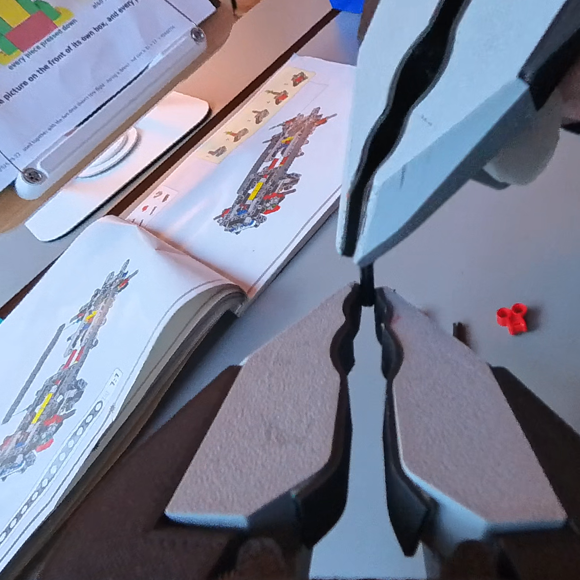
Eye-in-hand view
(1) which one is more distant the small black pin at pixel (x=365, y=281) or the red connector at pixel (x=514, y=317)
Answer in a sentence.
Solution: Seen from the camera, of the small black pin at pixel (x=365, y=281) and the red connector at pixel (x=514, y=317) the further one is the red connector.
(2) Which is the closer of the two, the point at (x=26, y=160) or the point at (x=73, y=377)? Answer in a sentence.
Solution: Comparing how far the point at (x=26, y=160) and the point at (x=73, y=377) are from the camera, the nearer is the point at (x=73, y=377).
(3) The point at (x=569, y=287) vs the point at (x=482, y=54): is the first one nearer the camera?
Solution: no
(4) Could you estimate how far the point at (x=294, y=54) is from the camera? Answer in a sentence.
Solution: From where the picture was taken, the point at (x=294, y=54) is about 479 mm away.
